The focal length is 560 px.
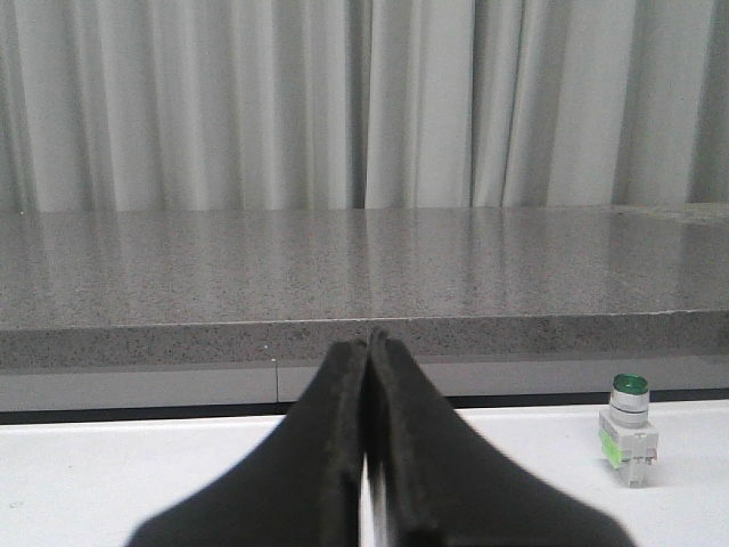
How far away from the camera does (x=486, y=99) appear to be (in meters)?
1.106

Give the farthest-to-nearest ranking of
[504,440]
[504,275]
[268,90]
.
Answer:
1. [268,90]
2. [504,275]
3. [504,440]

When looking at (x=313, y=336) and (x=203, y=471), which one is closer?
(x=203, y=471)

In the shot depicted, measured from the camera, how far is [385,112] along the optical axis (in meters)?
1.098

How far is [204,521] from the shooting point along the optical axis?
60 mm

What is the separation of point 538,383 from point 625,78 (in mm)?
804

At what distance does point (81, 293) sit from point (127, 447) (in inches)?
7.76

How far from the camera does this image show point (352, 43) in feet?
3.530

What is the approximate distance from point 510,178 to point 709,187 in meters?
0.439

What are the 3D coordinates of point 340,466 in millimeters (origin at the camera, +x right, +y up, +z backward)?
(-3, -28, -73)

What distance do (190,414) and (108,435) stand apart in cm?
7.2

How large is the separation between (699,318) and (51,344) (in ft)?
1.957

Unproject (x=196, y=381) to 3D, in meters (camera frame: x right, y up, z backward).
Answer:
(-0.161, -0.127, -0.534)

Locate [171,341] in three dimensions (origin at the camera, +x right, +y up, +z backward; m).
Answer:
(-0.178, -0.085, -0.514)

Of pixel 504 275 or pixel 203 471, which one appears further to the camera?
pixel 504 275

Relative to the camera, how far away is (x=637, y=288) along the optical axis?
0.594m

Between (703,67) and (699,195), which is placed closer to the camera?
(703,67)

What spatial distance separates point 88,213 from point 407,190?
0.642m

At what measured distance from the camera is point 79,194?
3.703ft

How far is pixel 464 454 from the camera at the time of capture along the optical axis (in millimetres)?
75

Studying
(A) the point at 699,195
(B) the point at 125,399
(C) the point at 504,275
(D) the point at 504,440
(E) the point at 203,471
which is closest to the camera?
(E) the point at 203,471

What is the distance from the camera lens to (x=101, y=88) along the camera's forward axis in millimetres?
1070

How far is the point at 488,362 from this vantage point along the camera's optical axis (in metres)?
0.533
